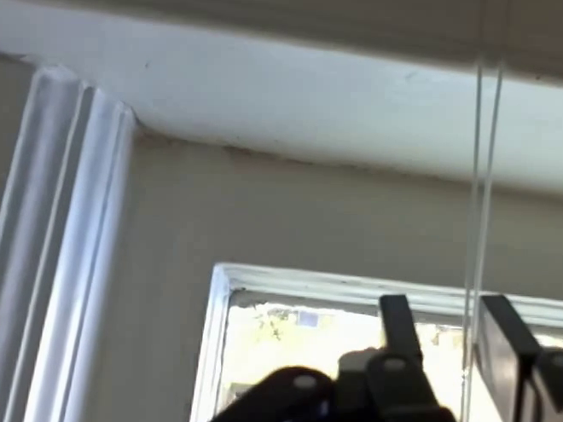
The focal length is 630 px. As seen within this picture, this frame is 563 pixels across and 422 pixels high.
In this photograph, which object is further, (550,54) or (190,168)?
(190,168)

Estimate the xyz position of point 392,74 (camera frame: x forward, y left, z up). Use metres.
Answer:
(0.201, -0.036, 0.043)

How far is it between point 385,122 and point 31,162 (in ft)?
0.41

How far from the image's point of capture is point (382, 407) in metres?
0.10

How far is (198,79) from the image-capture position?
21.9 cm

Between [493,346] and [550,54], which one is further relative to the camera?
[550,54]

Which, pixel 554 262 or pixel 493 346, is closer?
pixel 493 346

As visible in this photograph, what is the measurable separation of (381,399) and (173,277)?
149 mm

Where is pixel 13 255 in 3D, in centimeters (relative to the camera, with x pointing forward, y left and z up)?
(21.3, 8.7, -1.5)

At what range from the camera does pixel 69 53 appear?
214 mm

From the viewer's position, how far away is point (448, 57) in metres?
0.20

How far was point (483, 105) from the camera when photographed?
210mm

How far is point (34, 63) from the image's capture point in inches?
8.76

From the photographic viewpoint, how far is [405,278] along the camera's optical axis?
0.839 feet

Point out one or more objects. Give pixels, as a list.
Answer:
- thin doubled white cord (477,138)

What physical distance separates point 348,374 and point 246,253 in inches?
5.01

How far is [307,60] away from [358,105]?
3.0 centimetres

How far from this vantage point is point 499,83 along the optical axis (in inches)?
7.83
